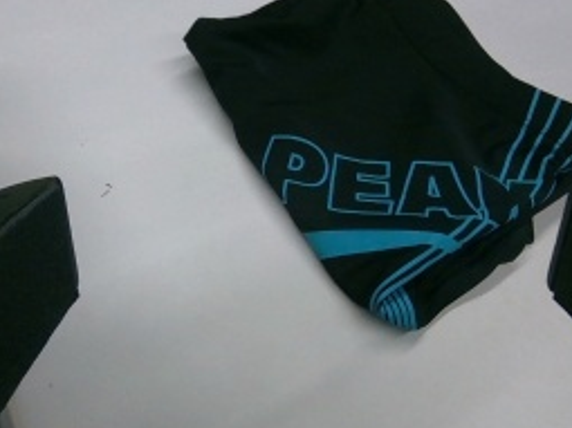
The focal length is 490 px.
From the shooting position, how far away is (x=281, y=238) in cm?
22.8

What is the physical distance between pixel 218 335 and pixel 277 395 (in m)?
0.03

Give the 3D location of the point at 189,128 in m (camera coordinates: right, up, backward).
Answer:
(-0.053, 0.047, -0.267)

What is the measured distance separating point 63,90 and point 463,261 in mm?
230

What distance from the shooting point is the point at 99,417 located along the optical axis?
0.17m

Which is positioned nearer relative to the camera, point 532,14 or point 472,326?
point 472,326

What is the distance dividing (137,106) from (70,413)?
0.551 feet

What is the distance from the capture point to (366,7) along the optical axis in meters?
0.30

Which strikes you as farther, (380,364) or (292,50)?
(292,50)

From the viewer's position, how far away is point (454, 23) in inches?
12.21

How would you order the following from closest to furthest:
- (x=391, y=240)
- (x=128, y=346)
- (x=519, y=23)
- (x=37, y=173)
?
(x=128, y=346) < (x=391, y=240) < (x=37, y=173) < (x=519, y=23)

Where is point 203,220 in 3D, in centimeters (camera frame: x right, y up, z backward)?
(-3.9, -0.3, -22.8)

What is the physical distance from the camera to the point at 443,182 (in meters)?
0.24

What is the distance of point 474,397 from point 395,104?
15.9 cm

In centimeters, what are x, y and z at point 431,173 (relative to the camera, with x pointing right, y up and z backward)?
(7.1, 2.0, -24.0)

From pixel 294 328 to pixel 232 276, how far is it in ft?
0.12

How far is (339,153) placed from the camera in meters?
0.25

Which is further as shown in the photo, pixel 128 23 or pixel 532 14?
pixel 532 14

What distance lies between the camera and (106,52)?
300mm

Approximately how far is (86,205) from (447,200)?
6.61 inches

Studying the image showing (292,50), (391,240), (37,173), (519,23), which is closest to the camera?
(391,240)

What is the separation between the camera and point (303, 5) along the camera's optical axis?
29.3cm

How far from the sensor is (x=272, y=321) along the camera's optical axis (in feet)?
0.66
